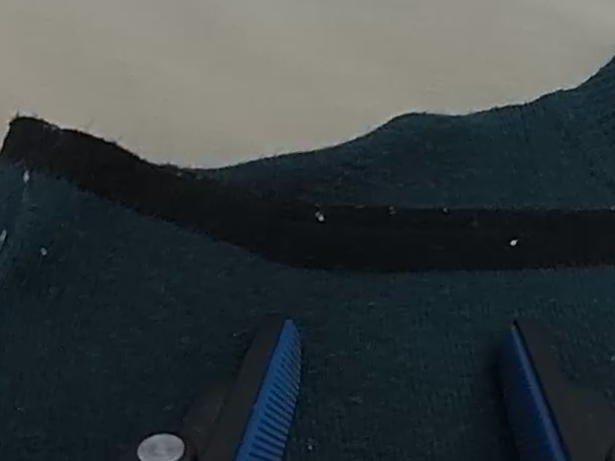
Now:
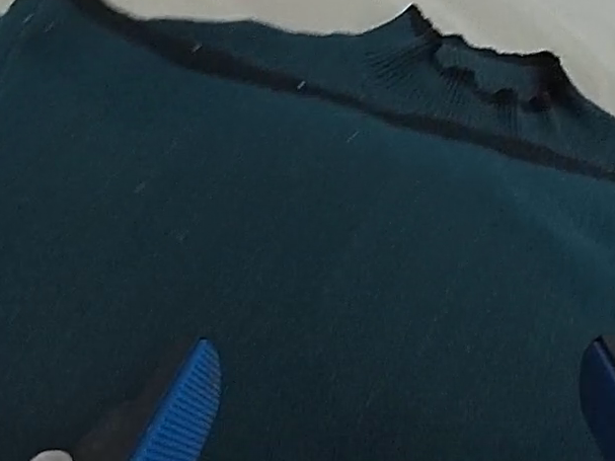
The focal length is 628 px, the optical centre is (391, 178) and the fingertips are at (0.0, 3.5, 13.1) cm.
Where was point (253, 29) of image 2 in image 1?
[418, 129]
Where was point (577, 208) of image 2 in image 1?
out of view
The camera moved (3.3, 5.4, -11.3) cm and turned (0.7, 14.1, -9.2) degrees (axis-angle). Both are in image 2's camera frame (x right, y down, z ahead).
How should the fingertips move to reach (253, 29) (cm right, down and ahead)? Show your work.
Same point in image 1: (418, 129)
Lens distortion: small
With the camera's turn undone = (418, 129) rotated by (-0.7, -14.1, 9.2) degrees = (269, 128)
Parallax in y = 128 − 29 = 99 px
Pixels from centre = 128 − 178 = -50 px
Depth = (focal length × move down − pixels from centre × move ahead) / parallax = (628 × 5.4 − (-50) × (-11.3)) / 99 = (3391.2 − 565) / 99 = 2826.2 / 99 = 28.5 cm
Right of the camera ≈ -6.5 cm
Down from the camera ≈ -7.0 cm
Offset = (right, down, depth) − fingertips = (-6.5, -7.0, 28.5) − (0.0, 3.5, 13.1) = (-6.5, -10.5, 15.4) cm
Would the fingertips close on that exact spot? no
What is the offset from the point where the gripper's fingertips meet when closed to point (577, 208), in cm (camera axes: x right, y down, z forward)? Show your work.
Same point in image 1: out of view, so can't triangulate
Depth by eye ≈ 29.8 cm
Right of the camera ≈ 9.1 cm
Down from the camera ≈ 1.4 cm
Offset = (right, down, depth) − fingertips = (9.1, 1.4, 29.8) − (0.0, 3.5, 13.1) = (9.1, -2.1, 16.7) cm
Would the fingertips close on that exact spot? no
